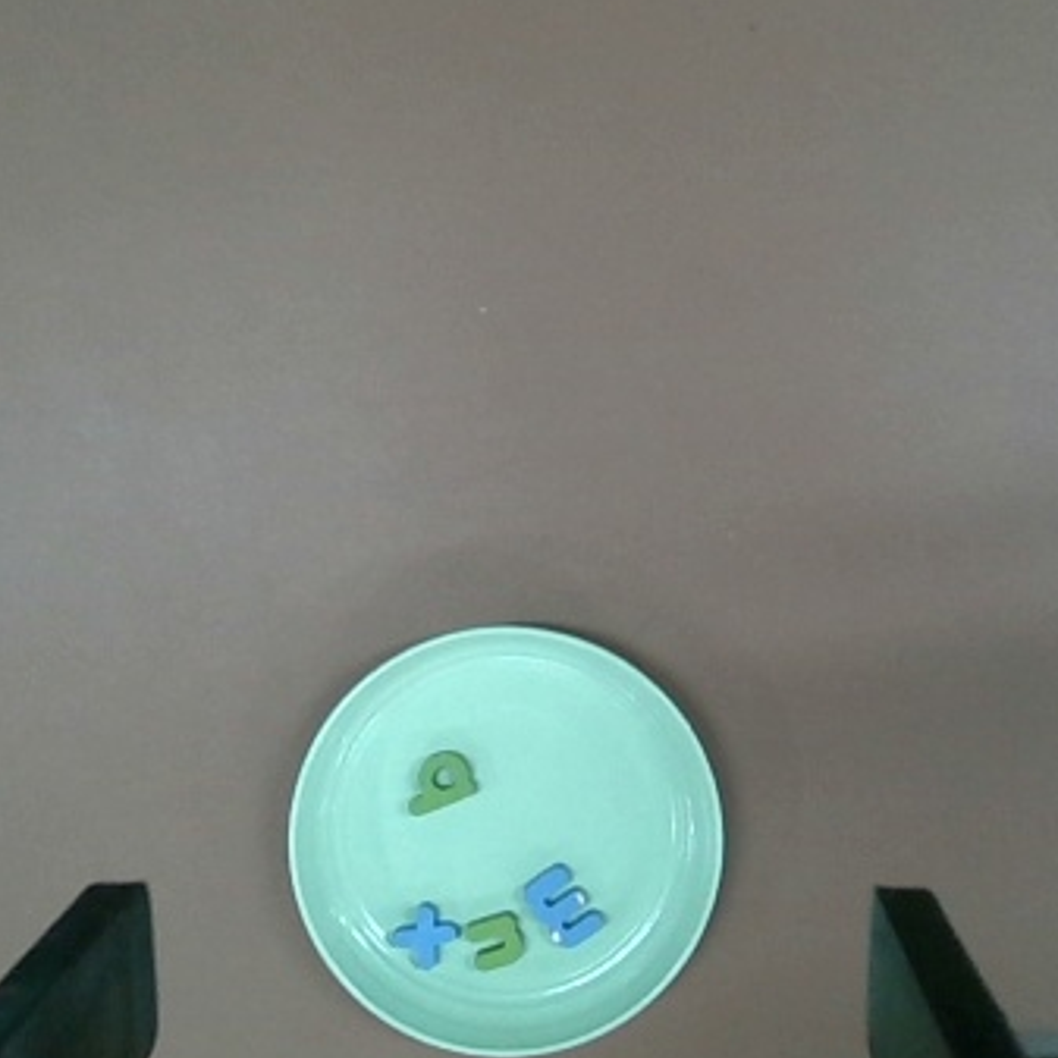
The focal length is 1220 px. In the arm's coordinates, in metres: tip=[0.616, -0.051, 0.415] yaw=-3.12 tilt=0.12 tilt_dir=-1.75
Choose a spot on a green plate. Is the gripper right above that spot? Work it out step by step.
Green plate: at (503, 805)
Where the gripper would land: (547, 658)
Gap right in the image ≈ -0.022 m
Gap up in the image ≈ -0.071 m
Image right, in the arm's axes = (cos(yaw), sin(yaw)) = (cos(-3.12), sin(-3.12)) = (-1.000, -0.022)
Image up, in the arm's axes = (-sin(yaw), cos(yaw)) = (0.022, -1.000)
Move = gap right * image right + gap up * image up = -0.022 * (-1.000, -0.022) + (-0.071) * (0.022, -1.000) = (0.020, 0.071) m
New position = tip + move = (0.616, -0.051) + (0.020, 0.071) = (0.636, 0.020) m
Length of the move = sqrt(0.020^2 + 0.071^2) = 0.074 m
Lined up (within 0.02 m)? 0.074 >= 0.02, so no
